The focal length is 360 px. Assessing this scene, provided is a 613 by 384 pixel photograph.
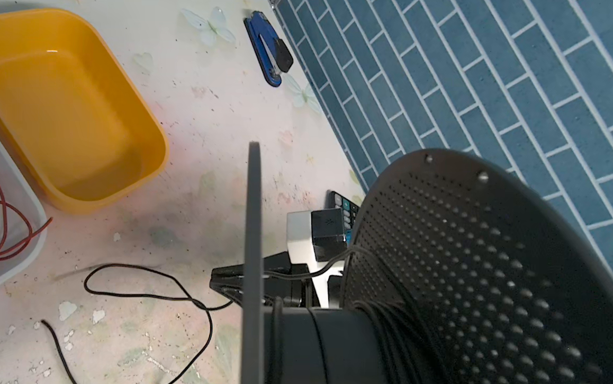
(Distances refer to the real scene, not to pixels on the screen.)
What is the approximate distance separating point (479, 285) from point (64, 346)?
1.398 ft

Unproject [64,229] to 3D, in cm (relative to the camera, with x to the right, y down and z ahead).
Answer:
(-29.8, 4.3, 39.3)

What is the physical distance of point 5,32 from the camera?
380 mm

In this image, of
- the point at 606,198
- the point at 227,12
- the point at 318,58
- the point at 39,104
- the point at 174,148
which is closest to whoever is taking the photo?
the point at 39,104

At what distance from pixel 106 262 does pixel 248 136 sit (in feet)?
1.086

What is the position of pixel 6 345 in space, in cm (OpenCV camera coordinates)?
(-31.2, 14.8, 32.1)

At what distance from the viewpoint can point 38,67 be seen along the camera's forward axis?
0.434 metres

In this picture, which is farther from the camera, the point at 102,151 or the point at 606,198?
the point at 606,198

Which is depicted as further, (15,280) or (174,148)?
(174,148)

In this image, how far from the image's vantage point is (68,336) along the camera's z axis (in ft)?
1.184

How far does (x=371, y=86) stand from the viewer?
83.2 cm

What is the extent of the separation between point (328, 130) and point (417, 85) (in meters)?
0.194

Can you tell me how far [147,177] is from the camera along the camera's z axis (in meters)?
0.422

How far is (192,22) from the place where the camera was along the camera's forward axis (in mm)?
662

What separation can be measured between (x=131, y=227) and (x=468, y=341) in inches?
17.51

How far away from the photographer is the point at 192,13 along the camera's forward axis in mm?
670

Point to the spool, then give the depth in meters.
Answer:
(522, 317), 0.089 meters

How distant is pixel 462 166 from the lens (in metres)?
0.113
